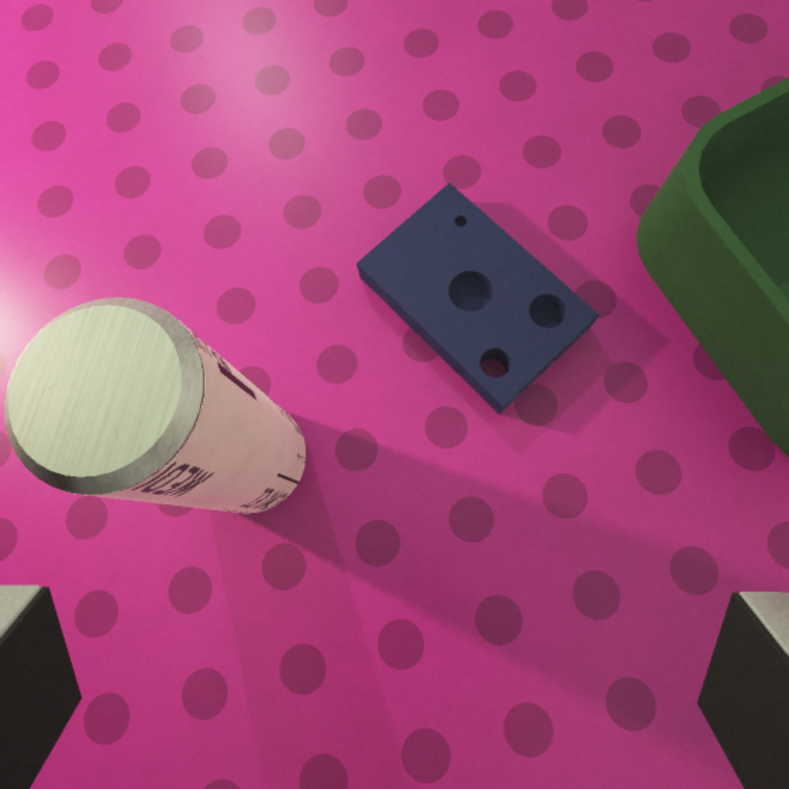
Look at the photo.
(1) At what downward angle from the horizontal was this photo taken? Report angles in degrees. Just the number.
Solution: 76
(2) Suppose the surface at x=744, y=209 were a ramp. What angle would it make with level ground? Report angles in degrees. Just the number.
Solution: 0
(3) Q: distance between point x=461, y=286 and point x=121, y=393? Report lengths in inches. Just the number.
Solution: 7
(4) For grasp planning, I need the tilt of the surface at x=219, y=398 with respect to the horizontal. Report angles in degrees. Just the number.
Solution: 90
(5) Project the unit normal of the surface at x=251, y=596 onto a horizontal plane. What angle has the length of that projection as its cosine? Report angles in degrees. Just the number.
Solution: 90
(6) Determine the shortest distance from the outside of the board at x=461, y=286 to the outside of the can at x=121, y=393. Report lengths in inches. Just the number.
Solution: 3
